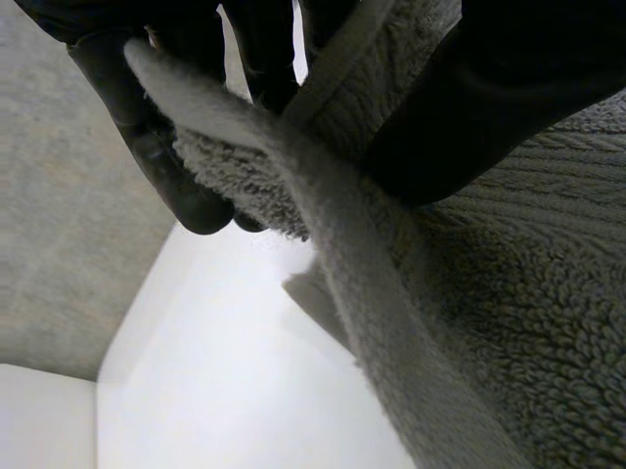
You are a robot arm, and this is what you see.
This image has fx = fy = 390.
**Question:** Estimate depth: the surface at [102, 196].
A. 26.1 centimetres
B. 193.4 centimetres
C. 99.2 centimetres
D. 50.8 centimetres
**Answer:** D

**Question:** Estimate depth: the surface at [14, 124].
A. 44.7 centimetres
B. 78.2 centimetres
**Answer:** A

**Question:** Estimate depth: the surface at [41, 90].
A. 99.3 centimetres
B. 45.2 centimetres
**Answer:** B

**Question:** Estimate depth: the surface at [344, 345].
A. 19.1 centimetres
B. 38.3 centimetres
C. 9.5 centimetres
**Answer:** A

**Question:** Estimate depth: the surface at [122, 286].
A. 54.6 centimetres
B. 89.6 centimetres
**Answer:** A

